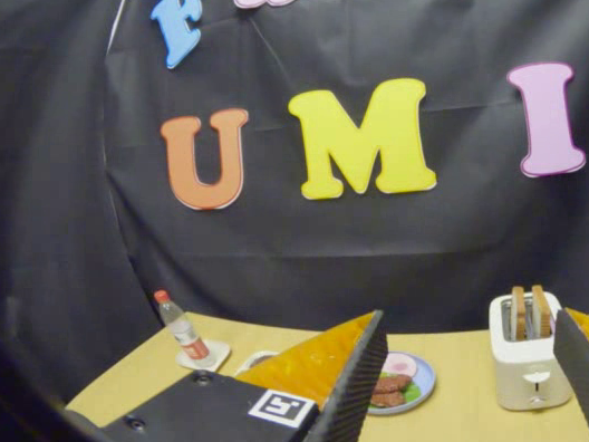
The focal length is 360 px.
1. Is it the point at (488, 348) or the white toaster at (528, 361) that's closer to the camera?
the white toaster at (528, 361)
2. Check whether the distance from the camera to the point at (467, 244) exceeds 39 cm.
yes
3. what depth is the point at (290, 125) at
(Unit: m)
0.931 m
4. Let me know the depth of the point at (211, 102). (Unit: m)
1.015 m
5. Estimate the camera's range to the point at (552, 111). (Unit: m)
0.637 m
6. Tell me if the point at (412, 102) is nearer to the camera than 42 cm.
no
